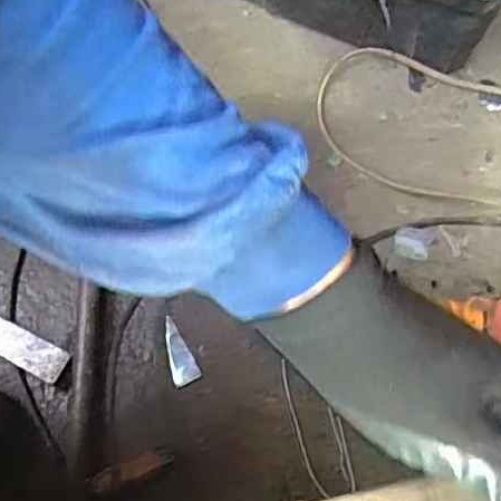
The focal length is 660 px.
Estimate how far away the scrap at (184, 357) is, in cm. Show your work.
Endpoints: (166, 316), (198, 380)
Actual size ≈ 7.0 cm
Apparent size = √((198 - 166)² + (380 - 316)²) = 72 px
Distance from the camera = focal length · actual size / apparent size = 660 · 7.0 / 72 = 64.2 cm
